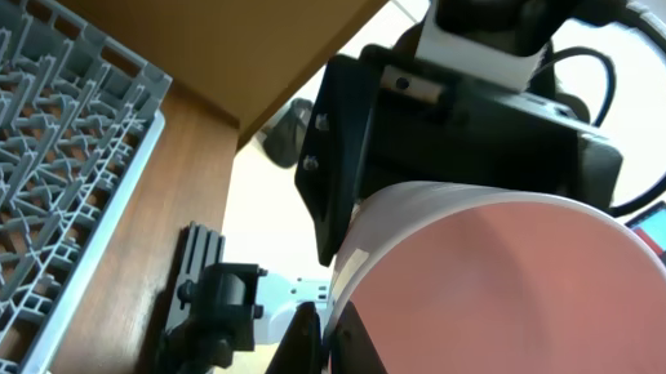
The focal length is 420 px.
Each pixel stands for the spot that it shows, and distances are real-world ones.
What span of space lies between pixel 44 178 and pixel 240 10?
1.334 feet

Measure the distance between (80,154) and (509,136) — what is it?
577 mm

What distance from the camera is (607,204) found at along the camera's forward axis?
5.86 inches

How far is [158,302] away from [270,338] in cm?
19.8

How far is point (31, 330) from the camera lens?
16.36 inches

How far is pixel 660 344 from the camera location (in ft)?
0.36

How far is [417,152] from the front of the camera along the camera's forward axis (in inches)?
7.45

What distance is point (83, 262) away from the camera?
0.47 metres

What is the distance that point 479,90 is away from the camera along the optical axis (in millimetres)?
173

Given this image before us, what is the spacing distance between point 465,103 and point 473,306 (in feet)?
0.27

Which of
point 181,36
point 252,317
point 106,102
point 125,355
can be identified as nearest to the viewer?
point 252,317

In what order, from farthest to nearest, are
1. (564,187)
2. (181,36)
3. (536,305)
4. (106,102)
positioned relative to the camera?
(181,36)
(106,102)
(564,187)
(536,305)

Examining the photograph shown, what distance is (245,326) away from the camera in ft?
1.33

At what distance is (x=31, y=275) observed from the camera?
43.8 cm

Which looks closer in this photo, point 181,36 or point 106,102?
point 106,102

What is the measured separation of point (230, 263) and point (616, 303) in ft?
1.25

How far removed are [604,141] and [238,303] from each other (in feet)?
1.12

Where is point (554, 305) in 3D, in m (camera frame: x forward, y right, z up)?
(0.132, 0.069, -0.037)

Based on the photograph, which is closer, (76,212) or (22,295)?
(22,295)

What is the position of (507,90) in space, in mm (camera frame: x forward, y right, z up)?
(181, 76, 42)

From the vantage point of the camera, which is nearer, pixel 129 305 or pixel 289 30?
pixel 129 305

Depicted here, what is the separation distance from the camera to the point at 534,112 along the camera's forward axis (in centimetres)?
17.1

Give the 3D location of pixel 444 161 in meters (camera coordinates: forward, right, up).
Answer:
(0.189, 0.050, 0.011)
